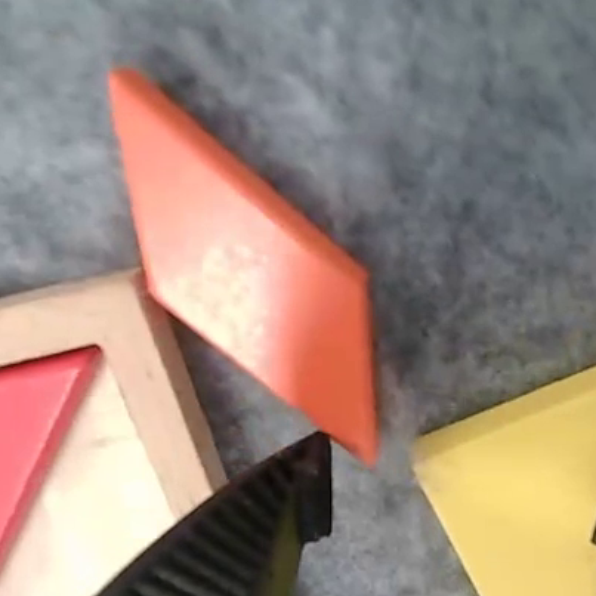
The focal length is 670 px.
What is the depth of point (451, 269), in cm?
11.6
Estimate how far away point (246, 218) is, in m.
0.104
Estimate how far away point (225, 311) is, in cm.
11.1
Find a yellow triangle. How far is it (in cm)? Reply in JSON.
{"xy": [584, 460], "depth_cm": 12.4}
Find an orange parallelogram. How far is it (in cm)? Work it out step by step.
Pixel: (253, 280)
Opposite edges: (190, 327), (293, 209)
Size in the image = √((293 - 190)² + (327 - 209)²) = 157 px
True size ≈ 2.7 cm
Depth = focal length · true size / size in the image = 670 · 2.7 / 157 = 11.5 cm
